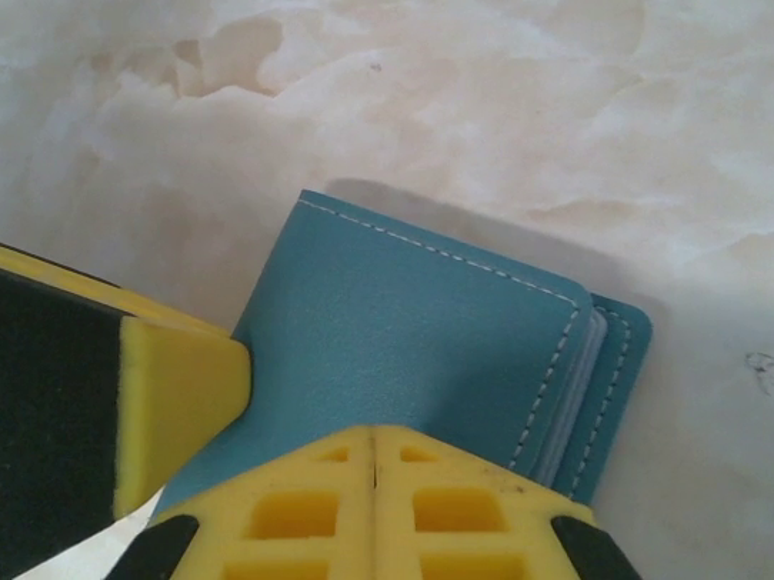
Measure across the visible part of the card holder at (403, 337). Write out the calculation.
Actual size ≈ 7.4 cm
Edges: (253, 361), (597, 479)
Size in pixels = sqrt((597 - 253)^2 + (479 - 361)^2) = 364 px
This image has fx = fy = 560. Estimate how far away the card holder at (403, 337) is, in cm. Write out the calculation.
Distance from the camera = focal length * actual size / size in pixels = 560 * 7.4 / 364 = 11.4 cm
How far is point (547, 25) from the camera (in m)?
0.136
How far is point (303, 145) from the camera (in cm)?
15.2
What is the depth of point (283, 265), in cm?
12.8
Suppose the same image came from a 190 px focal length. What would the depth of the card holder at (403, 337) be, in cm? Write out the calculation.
Distance from the camera = focal length * actual size / size in pixels = 190 * 7.4 / 364 = 3.9 cm
